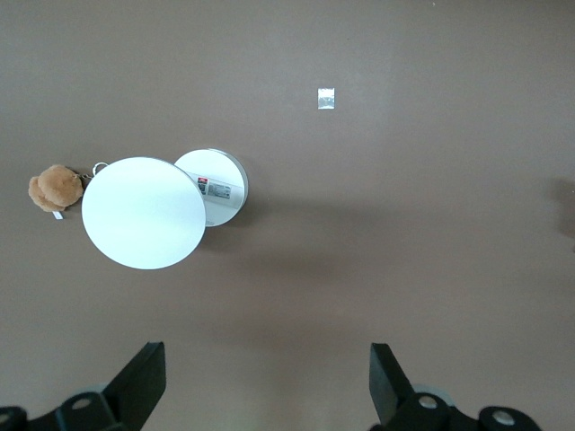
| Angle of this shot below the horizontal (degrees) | 77 |
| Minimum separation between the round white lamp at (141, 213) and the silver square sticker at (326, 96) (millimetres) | 144 |
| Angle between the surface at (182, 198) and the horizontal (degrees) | 12 |
